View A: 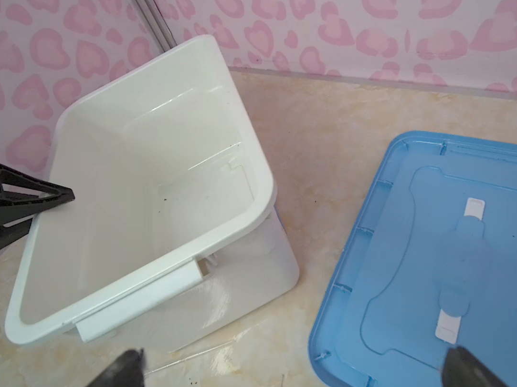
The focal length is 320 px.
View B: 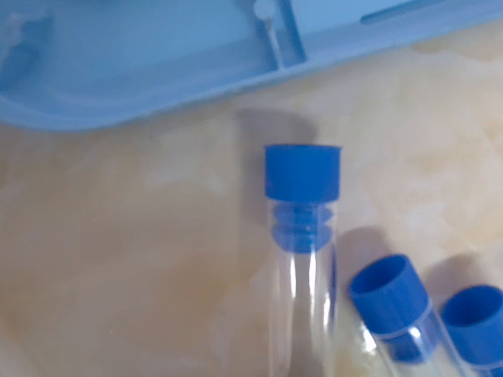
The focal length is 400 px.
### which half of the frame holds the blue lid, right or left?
right

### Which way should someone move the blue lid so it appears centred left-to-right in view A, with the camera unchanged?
left

